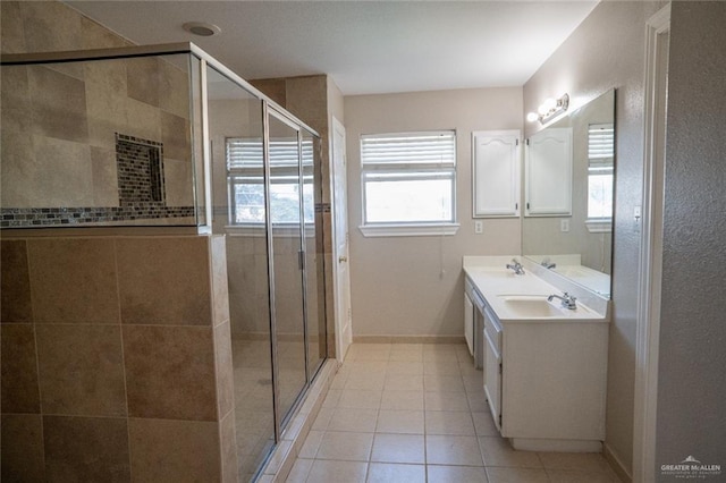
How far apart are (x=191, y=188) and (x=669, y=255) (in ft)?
6.39

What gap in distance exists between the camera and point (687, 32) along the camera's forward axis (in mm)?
1431

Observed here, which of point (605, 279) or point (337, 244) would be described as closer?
point (605, 279)

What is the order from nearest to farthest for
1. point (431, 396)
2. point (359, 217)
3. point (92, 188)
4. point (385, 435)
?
point (92, 188)
point (385, 435)
point (431, 396)
point (359, 217)

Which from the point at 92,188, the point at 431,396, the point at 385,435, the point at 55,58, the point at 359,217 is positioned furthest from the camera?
the point at 359,217

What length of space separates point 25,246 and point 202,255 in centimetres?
71

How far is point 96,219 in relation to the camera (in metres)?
2.06

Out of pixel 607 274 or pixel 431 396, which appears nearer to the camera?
pixel 607 274

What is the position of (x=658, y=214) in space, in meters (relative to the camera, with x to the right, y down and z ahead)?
(1.26, -0.11, 1.71)

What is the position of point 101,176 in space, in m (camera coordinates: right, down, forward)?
(-1.40, -0.35, 2.15)

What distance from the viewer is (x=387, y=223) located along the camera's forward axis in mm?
4020

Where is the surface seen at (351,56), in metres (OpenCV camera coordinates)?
(-0.09, -1.32, 2.88)

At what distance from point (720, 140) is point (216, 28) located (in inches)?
97.6

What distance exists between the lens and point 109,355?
1.54 metres

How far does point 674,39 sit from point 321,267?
2640 mm

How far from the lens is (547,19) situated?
240cm

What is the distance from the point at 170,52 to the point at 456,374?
2.99 metres

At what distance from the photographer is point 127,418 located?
1.57 m

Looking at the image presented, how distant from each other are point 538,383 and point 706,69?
1661 millimetres

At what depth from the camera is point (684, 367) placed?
1518 millimetres

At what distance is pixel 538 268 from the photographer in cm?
338

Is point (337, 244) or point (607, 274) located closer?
point (607, 274)

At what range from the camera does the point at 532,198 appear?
11.5 ft
